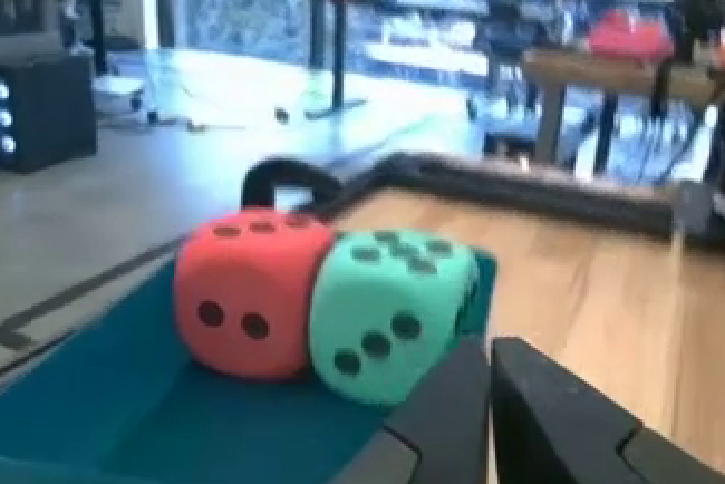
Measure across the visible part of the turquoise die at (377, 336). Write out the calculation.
Physical size: about 10.5 cm
Edges: (356, 401), (413, 229)
Size in pixels = sqrt((413 - 356)^2 + (401 - 229)^2) = 181 px
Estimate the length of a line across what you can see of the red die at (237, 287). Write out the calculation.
Physical size: about 7.5 cm
Edges: (178, 274), (308, 304)
Size in pixels = sqrt((308 - 178)^2 + (304 - 274)^2) = 133 px
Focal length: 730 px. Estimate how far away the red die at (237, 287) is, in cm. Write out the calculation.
Depth = focal length * physical size / size in pixels = 730 * 7.5 / 133 = 41.2 cm
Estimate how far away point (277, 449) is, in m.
0.37
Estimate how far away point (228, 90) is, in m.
4.91
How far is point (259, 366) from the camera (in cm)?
41.1
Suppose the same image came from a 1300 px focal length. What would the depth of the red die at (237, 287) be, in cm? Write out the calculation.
Depth = focal length * physical size / size in pixels = 1300 * 7.5 / 133 = 73.3 cm
